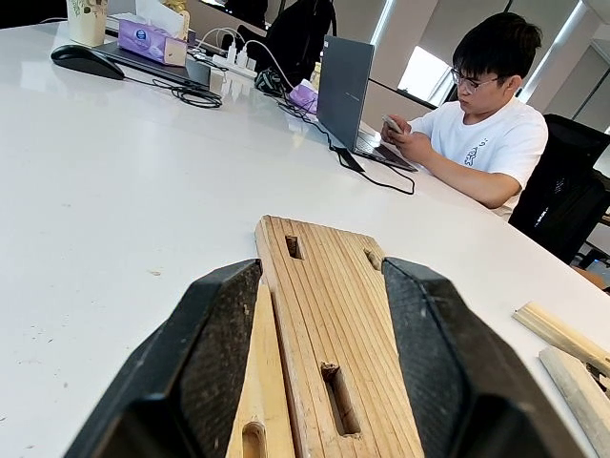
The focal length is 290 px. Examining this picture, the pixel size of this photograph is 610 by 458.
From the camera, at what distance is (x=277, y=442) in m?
0.130

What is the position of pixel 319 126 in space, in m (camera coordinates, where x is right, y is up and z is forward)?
(0.014, 0.383, 0.908)

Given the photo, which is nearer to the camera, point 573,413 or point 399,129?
point 573,413

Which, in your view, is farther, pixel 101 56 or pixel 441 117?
pixel 441 117

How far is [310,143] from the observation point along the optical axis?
0.683m

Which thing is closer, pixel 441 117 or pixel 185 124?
pixel 185 124

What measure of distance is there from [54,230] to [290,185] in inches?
11.04

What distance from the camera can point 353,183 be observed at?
0.552m

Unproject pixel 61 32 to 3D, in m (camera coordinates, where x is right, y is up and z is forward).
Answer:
(-0.585, 0.496, 0.653)

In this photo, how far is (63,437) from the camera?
0.382 feet

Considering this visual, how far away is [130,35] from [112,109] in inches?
15.96

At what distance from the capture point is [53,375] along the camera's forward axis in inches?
5.22

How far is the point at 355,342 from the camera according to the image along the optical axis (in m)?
0.188

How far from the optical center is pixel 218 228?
273 millimetres

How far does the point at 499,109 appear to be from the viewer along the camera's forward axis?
0.932m

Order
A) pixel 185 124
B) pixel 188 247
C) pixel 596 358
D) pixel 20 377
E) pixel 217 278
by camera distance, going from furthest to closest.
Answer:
pixel 185 124 → pixel 596 358 → pixel 188 247 → pixel 20 377 → pixel 217 278

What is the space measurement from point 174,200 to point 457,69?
99.9 cm

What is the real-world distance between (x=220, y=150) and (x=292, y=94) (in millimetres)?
719

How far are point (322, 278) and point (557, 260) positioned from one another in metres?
0.687

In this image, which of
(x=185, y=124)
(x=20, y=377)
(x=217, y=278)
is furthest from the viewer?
(x=185, y=124)

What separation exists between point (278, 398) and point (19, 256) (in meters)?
0.178

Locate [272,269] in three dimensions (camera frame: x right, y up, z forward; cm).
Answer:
(-3.3, -1.6, 22.0)

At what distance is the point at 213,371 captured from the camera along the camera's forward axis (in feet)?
0.210
